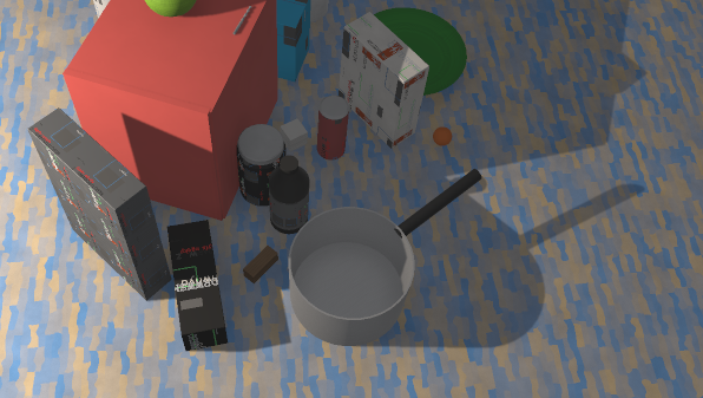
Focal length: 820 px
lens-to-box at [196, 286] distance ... 132 cm
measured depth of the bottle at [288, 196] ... 135 cm
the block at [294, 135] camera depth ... 152 cm
